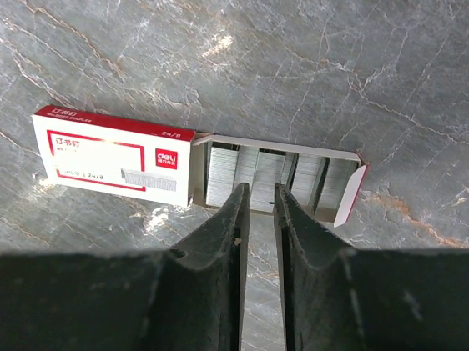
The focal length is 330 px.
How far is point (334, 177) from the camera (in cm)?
15.7
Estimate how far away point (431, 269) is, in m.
0.03
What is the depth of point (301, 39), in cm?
12.4
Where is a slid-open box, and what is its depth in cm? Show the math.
Location: (92, 151)
Endpoints: (37, 143), (357, 193)
Apparent size = sqrt((357 - 37)**2 + (193 - 143)**2) = 324 px
Actual size ~ 15.0 cm
Distance = focal length * actual size / apparent size = 330 * 15.0 / 324 = 15.3 cm
